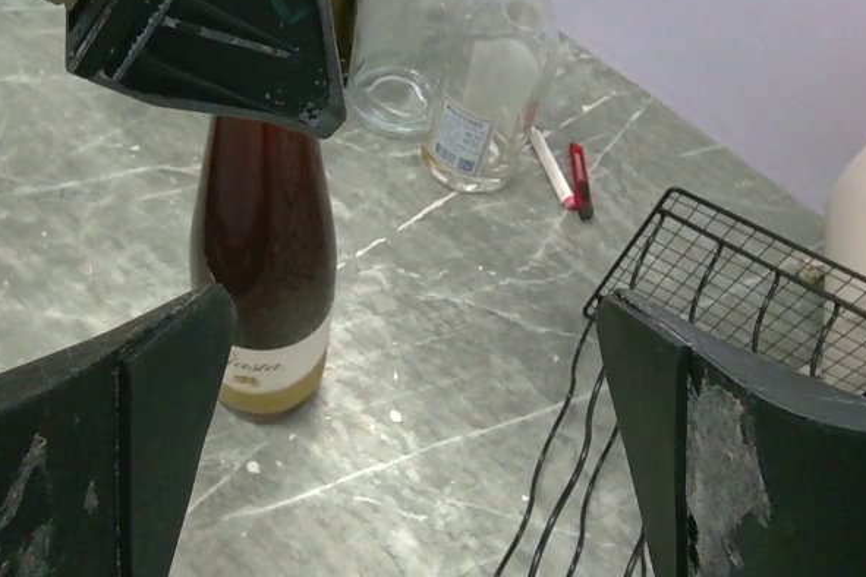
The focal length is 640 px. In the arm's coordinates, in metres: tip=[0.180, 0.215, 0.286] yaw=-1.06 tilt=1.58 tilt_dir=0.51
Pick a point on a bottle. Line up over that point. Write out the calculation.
Bottle: at (264, 257)
Going straight down, the gripper lands at: (327, 570)
Gap right in the image ≈ -0.050 m
Gap up in the image ≈ 0.090 m
Image right, in the arm's axes = (cos(yaw), sin(yaw)) = (cos(-1.06), sin(-1.06)) = (0.489, -0.872)
Image up, in the arm's axes = (-sin(yaw), cos(yaw)) = (0.872, 0.489)
Move = gap right · image right + gap up · image up = -0.050 · (0.489, -0.872) + 0.090 · (0.872, 0.489) = (0.054, 0.088) m
New position = tip + move = (0.180, 0.215) + (0.054, 0.088) = (0.234, 0.303) m
Distance to move = √(0.054² + 0.088²) = 0.103 m
Lined up to begin with (within 0.02 m)? 0.103 ≥ 0.02, so no
